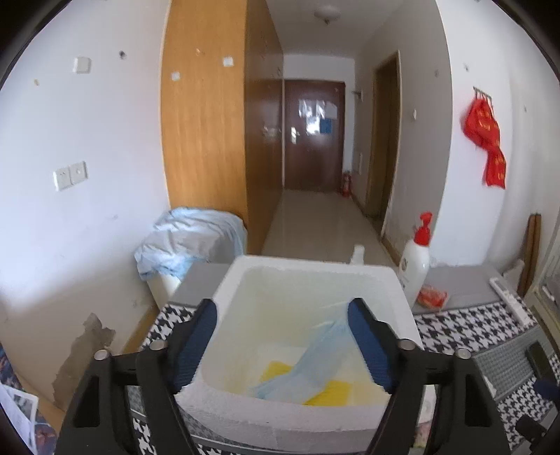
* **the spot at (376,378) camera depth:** 0.068 m
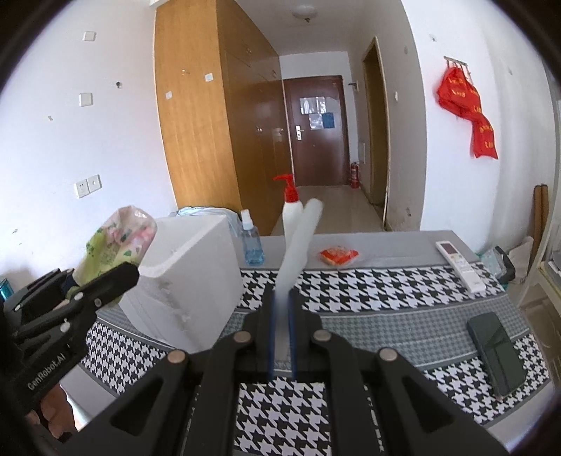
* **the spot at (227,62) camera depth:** 1.124 m
